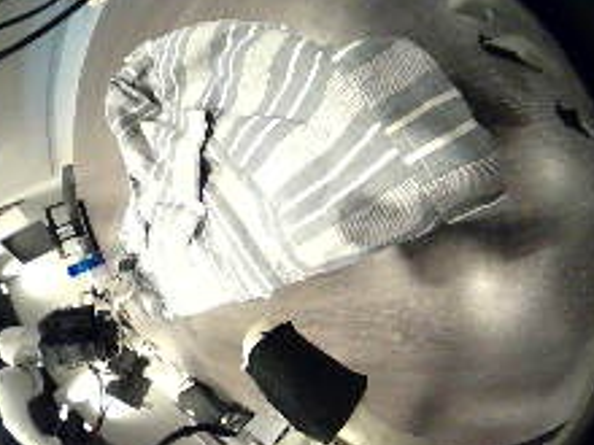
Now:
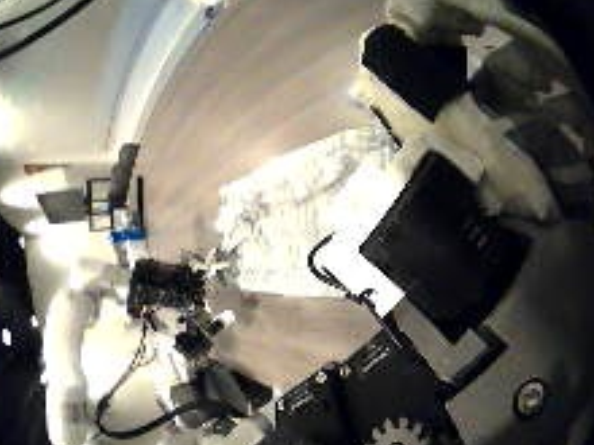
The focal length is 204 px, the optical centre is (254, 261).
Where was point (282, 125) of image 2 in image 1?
hidden
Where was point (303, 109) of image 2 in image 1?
hidden
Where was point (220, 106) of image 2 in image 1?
hidden
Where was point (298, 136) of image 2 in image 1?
hidden
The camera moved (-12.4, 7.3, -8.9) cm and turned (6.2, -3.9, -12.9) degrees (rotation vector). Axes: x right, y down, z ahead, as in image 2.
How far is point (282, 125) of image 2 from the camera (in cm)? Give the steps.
Match in image 1: hidden, so can't triangulate
Depth by eye ≈ 34.5 cm
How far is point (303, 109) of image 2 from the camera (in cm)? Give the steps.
Match in image 1: hidden, so can't triangulate
Depth by eye ≈ 30.4 cm
